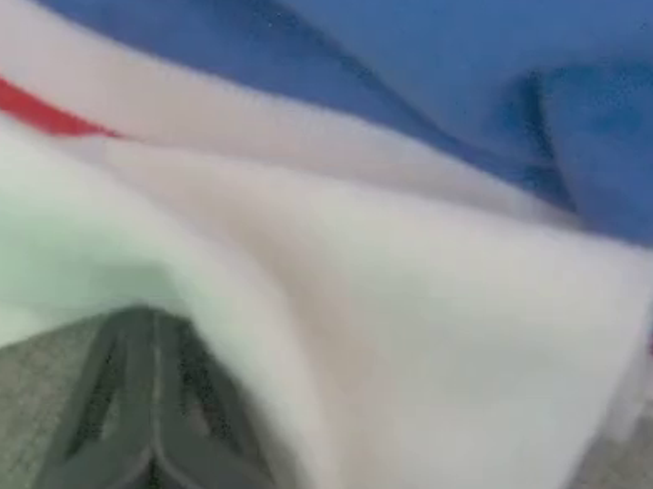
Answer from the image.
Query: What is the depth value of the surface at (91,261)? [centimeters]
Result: Roughly 8.0 centimeters.
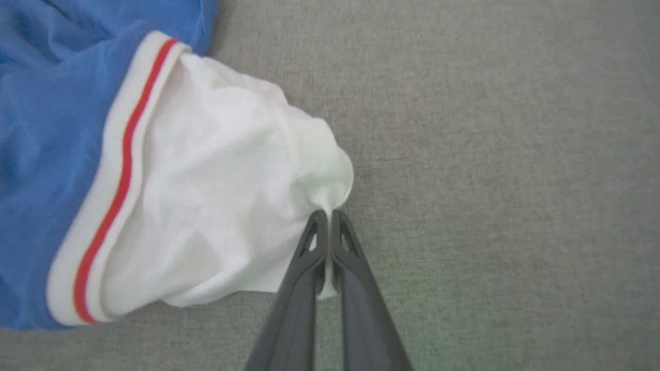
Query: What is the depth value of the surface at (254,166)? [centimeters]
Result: Roughly 10.0 centimeters.
